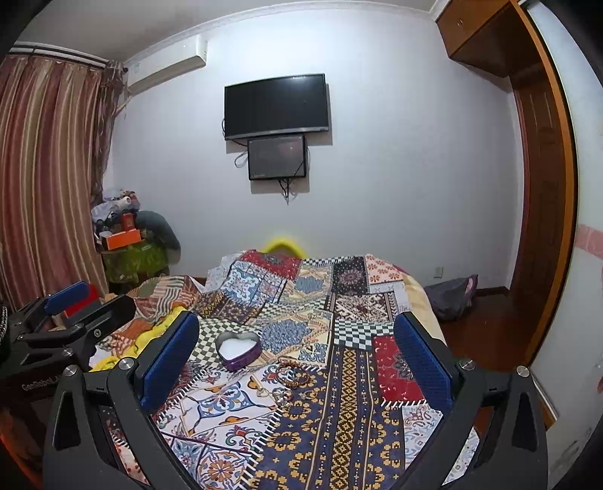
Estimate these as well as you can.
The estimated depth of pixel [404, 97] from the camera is 4.2ft.
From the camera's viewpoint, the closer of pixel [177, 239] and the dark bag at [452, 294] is the dark bag at [452, 294].
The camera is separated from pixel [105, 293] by 4.8ft.
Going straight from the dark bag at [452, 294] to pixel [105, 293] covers 8.8ft.
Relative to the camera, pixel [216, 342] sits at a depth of 1.5ft.
